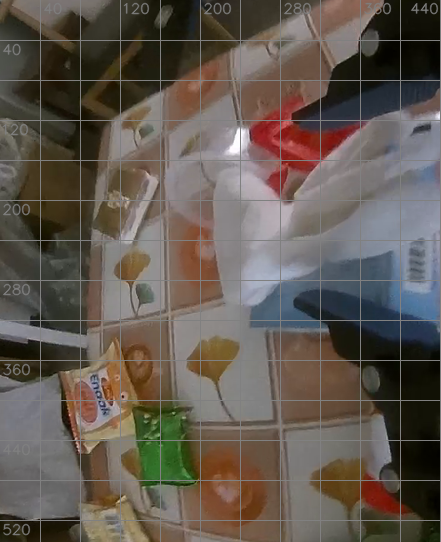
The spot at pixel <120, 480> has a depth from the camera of 312 millimeters.
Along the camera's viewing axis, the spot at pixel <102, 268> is 395 millimeters out.
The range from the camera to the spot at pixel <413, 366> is 70 millimeters.
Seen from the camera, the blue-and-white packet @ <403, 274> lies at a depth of 115 millimeters.
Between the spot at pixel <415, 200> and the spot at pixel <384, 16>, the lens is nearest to the spot at pixel <384, 16>.
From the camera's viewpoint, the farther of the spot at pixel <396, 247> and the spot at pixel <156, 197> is the spot at pixel <156, 197>.
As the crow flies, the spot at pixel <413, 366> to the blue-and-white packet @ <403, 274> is 53 millimeters.
